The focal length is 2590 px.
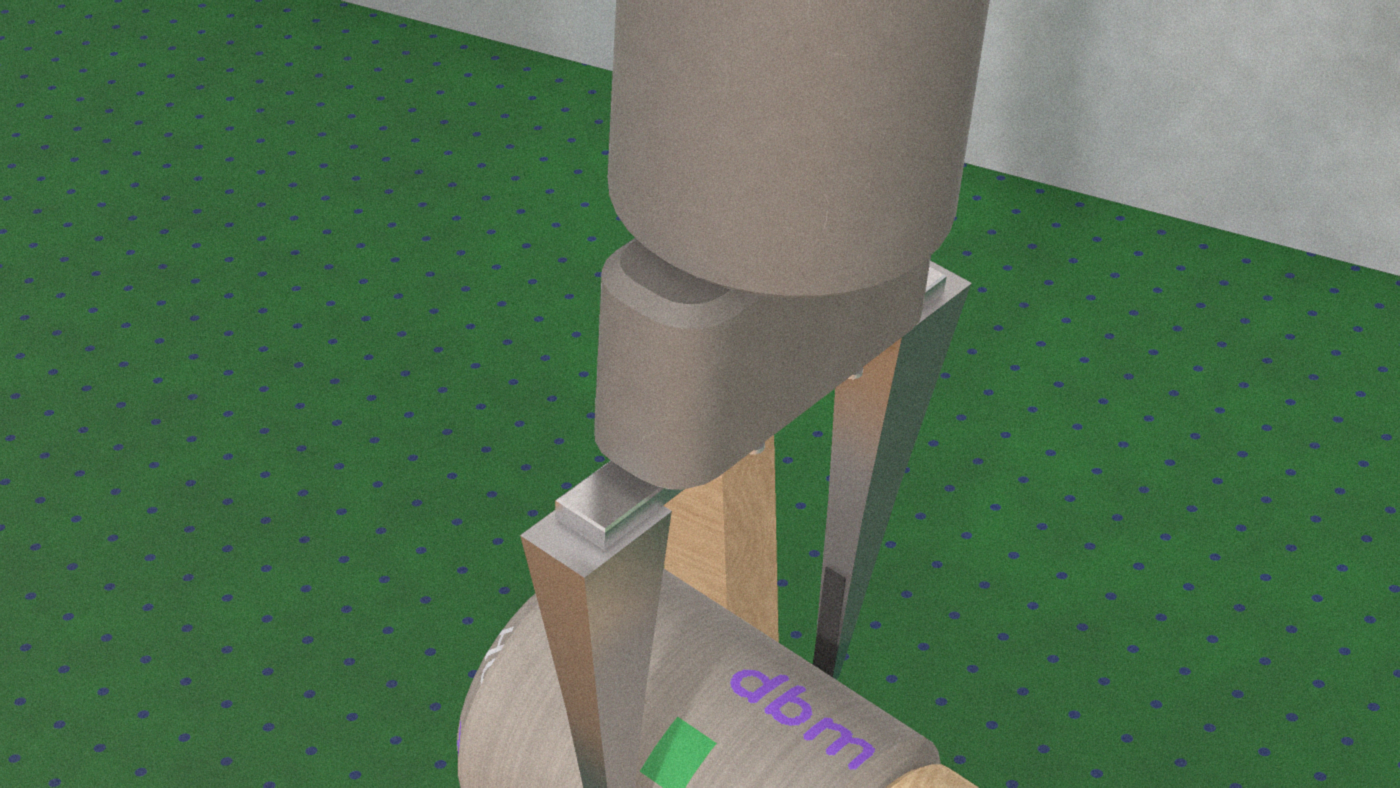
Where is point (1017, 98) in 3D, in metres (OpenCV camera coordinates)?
(0.342, -0.318, 2.791)

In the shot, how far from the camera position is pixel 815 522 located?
2.373 meters

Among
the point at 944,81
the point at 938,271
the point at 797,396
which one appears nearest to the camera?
the point at 944,81

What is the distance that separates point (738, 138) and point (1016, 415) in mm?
2039

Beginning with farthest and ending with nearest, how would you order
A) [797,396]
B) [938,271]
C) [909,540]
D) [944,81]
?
[909,540] → [938,271] → [797,396] → [944,81]

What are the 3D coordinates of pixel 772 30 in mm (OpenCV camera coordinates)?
(13, -65, 461)

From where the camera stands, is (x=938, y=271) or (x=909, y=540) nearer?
(x=938, y=271)

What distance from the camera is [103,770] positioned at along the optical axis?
214.2 centimetres

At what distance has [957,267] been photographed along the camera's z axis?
2705 mm

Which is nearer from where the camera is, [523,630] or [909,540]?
[523,630]

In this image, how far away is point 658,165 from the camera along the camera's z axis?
49.4cm

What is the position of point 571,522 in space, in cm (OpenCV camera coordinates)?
(-2.6, 2.6, 52.8)

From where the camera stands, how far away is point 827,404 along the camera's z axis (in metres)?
2.518

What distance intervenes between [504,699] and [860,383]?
0.394 ft

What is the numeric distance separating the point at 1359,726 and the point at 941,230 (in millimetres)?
1724

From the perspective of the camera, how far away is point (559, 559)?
523mm

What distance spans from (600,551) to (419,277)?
2.220 meters

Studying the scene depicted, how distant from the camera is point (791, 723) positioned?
2.019 ft

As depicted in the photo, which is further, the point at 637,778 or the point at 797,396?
the point at 637,778

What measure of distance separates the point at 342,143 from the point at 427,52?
224 millimetres

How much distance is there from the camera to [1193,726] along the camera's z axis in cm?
214.1

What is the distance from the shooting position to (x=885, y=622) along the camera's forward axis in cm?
225.8

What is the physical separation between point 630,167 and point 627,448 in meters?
0.060
